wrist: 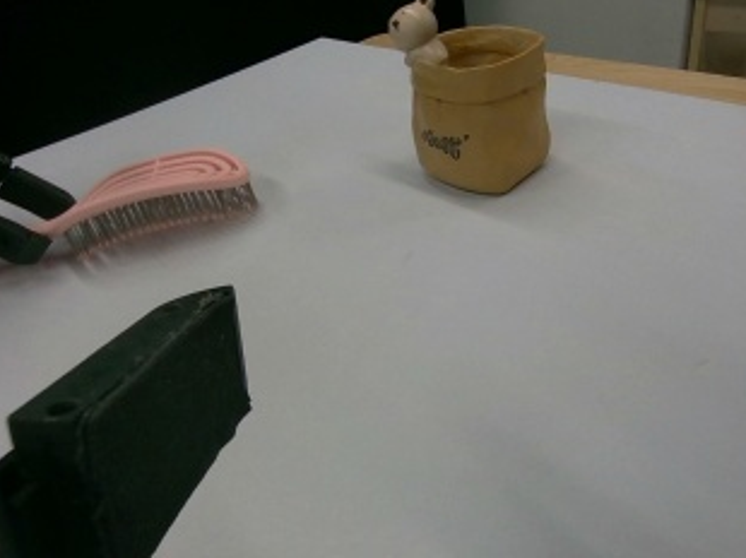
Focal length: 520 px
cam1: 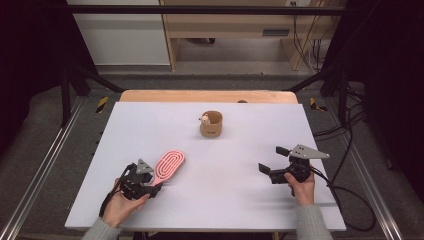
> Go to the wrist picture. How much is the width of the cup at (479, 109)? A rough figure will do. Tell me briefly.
3 inches, roughly.
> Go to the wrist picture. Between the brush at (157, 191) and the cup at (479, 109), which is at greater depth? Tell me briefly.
The brush is farther.
